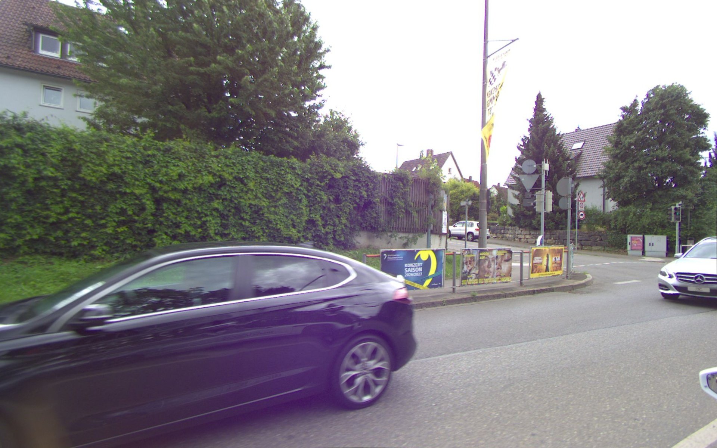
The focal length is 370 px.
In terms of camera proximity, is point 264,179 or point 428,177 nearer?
point 264,179

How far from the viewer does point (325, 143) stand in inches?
570

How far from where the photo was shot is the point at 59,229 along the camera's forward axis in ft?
26.9

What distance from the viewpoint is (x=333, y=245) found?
12.0 m

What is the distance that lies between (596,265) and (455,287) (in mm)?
10258

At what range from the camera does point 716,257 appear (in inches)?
338

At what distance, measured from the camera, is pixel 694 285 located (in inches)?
334

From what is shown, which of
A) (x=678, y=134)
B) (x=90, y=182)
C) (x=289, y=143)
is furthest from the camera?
(x=678, y=134)

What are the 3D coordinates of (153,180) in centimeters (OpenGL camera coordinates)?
(-516, 110, -914)

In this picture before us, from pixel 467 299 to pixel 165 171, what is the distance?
7.93m

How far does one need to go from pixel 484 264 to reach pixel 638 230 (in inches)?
914

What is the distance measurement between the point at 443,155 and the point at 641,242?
36991mm

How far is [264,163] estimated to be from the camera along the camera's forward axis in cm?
1072

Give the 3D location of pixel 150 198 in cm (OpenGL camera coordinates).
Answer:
(-528, 68, -922)

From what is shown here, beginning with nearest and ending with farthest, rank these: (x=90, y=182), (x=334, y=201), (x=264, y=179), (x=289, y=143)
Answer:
(x=90, y=182) < (x=264, y=179) < (x=334, y=201) < (x=289, y=143)

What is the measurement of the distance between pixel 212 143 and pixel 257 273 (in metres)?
9.64

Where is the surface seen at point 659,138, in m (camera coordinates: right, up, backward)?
(20.94, 5.96, -25.79)

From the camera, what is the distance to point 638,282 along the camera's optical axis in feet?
36.8

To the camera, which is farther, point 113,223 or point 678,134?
point 678,134

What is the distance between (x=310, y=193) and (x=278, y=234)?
171 cm

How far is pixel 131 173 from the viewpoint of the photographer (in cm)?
881

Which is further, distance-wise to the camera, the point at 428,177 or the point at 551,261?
the point at 428,177

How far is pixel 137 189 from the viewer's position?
8839mm
